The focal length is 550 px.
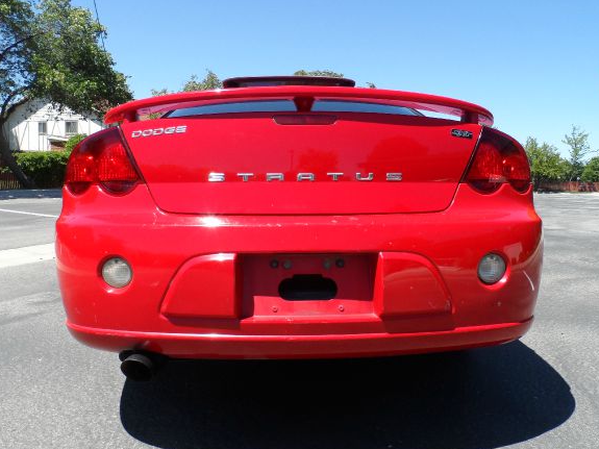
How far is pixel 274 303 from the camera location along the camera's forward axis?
198cm

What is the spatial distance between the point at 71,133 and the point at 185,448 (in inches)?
2184

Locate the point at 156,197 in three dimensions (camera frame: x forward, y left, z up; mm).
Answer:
(2060, 532, 101)

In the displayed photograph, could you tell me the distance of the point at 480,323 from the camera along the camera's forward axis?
208 cm

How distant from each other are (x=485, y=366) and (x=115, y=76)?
24280 mm

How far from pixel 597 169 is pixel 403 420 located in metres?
76.9

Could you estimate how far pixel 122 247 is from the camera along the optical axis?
200cm

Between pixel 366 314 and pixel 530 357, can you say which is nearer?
pixel 366 314

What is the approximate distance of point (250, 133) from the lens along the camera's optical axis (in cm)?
209

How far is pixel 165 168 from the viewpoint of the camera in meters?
2.08

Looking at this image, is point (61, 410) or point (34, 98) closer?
point (61, 410)

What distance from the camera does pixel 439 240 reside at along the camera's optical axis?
2.02m

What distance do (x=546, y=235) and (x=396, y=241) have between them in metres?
8.48

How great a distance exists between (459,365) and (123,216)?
1.95m

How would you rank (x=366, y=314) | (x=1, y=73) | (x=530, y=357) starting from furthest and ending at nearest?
(x=1, y=73), (x=530, y=357), (x=366, y=314)

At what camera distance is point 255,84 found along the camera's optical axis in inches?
122

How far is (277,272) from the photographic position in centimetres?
200

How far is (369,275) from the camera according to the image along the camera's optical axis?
2020mm

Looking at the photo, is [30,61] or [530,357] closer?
[530,357]

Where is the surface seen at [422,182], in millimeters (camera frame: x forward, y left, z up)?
(2122, -469, 159)

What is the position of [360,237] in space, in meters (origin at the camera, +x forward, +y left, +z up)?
(1.99, -0.22, -0.04)

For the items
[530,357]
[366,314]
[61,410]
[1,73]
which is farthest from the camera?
[1,73]

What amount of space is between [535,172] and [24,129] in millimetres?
56313
